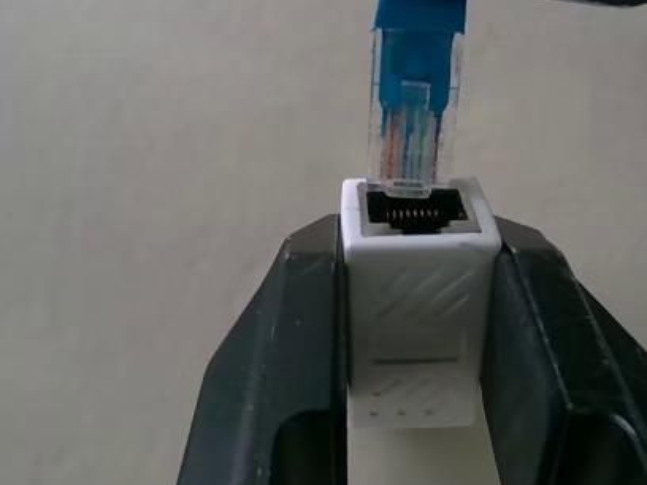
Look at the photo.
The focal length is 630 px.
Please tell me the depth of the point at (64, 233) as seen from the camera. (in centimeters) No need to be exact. The point at (64, 233) appears at a camera distance of 12 centimeters.
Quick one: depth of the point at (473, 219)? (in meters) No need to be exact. The range from the camera to the point at (473, 219) is 0.08 meters.
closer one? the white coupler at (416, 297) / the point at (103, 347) Comparing the white coupler at (416, 297) with the point at (103, 347), the nearer to the camera is the white coupler at (416, 297).
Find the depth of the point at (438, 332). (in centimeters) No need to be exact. The range from the camera to the point at (438, 332) is 8 centimeters.
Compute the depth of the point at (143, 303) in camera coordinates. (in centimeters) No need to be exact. From where the picture was taken, the point at (143, 303) is about 12 centimeters away.
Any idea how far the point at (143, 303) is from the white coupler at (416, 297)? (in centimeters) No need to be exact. The point at (143, 303) and the white coupler at (416, 297) sit about 6 centimeters from each other.
